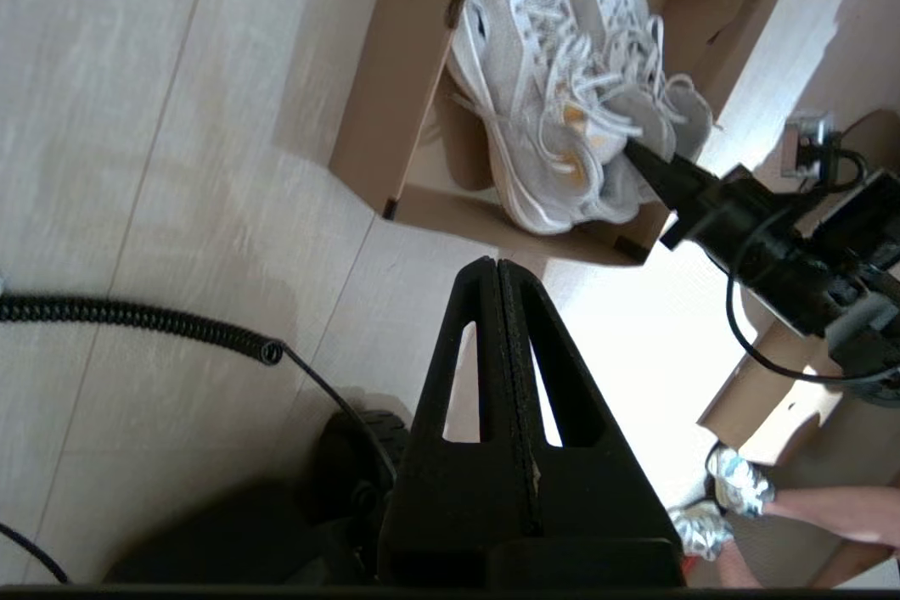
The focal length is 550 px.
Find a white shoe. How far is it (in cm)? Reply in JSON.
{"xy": [520, 62], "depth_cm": 43.0}
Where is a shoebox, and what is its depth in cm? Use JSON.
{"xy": [411, 147], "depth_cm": 38.6}
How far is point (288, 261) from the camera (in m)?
0.506
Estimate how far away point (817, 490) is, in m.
1.118
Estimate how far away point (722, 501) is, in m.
1.283
